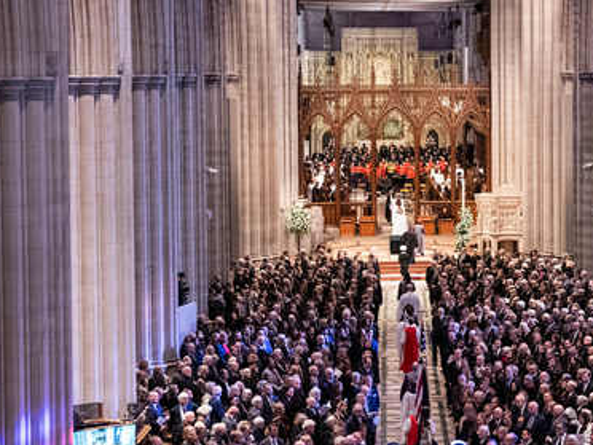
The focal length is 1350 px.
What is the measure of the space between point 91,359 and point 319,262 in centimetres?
1292

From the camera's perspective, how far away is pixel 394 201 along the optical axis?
129 feet

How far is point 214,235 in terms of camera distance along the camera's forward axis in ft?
107

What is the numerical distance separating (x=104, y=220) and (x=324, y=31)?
35990 millimetres

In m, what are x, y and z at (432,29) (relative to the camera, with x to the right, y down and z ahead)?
(5.79, -8.20, 57.25)

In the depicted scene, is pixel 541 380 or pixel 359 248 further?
pixel 359 248

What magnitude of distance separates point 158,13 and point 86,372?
7574 mm

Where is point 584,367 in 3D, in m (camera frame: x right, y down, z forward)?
(4.68, 2.36, 21.75)

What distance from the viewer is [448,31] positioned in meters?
56.3

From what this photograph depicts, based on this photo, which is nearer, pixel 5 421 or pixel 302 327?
pixel 5 421

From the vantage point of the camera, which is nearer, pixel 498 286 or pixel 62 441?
pixel 62 441

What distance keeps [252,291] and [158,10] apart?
747 centimetres

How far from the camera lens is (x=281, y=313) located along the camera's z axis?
2788cm

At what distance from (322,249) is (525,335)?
1770 cm

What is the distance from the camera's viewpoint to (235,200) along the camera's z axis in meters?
38.6

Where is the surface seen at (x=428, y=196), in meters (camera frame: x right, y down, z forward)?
(4.61, -0.90, 47.16)

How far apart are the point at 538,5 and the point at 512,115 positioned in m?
4.16

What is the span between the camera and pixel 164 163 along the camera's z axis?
2668cm

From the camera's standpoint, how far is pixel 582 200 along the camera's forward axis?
3395cm

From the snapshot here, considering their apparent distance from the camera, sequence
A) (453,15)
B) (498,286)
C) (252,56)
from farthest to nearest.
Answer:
1. (453,15)
2. (252,56)
3. (498,286)

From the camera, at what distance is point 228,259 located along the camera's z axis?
1389 inches

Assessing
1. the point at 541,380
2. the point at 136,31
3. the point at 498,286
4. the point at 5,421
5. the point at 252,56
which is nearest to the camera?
the point at 5,421

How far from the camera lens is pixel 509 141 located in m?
41.9
